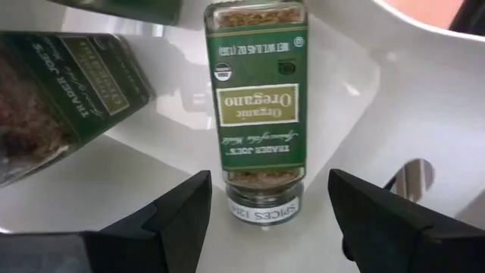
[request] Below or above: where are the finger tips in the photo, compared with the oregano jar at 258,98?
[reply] below
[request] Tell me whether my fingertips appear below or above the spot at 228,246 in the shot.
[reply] above
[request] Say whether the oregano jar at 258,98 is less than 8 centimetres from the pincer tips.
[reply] yep
